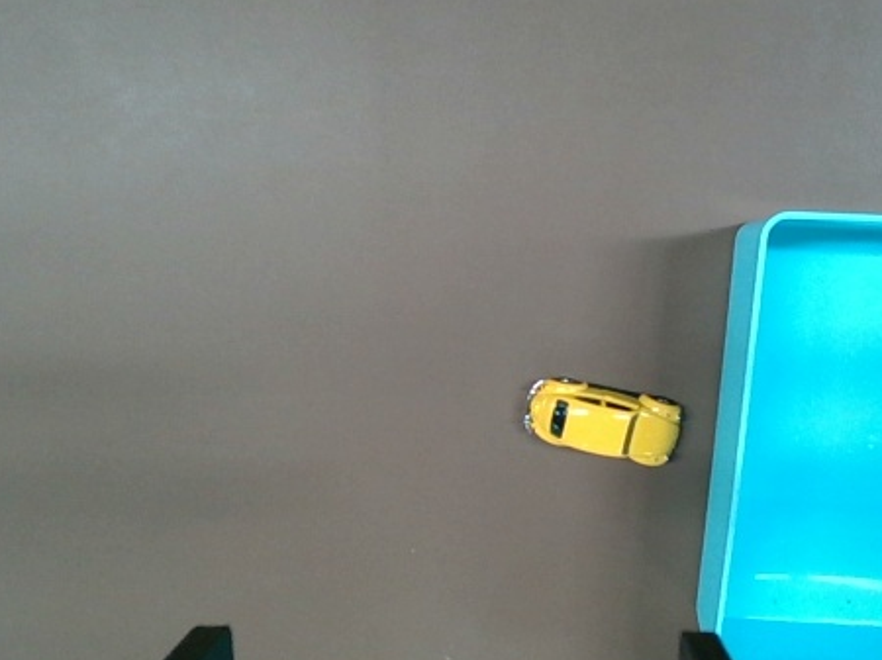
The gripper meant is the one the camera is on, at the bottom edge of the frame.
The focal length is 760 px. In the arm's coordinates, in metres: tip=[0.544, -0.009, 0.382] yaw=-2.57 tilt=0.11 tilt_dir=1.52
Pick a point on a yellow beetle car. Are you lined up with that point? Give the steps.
Yellow beetle car: pixel (608, 422)
Going straight down, the gripper lands at: (528, 343)
Error right in the picture ≈ 0.055 m
Error up in the picture ≈ -0.050 m
Picture right, in the arm's axes = (cos(yaw), sin(yaw)) = (cos(-2.57), sin(-2.57)) = (-0.841, -0.541)
Picture up, in the arm's axes = (-sin(yaw), cos(yaw)) = (0.541, -0.841)
Move = error right * picture right + error up * picture up = 0.055 * (-0.841, -0.541) + (-0.050) * (0.541, -0.841) = (-0.073, 0.012) m
Target = tip + move = (0.544, -0.009) + (-0.073, 0.012) = (0.471, 0.003) m
Distance to move = sqrt((-0.073)^2 + 0.012^2) = 0.074 m
Lined up (within 0.02 m)? 0.074 >= 0.02, so no
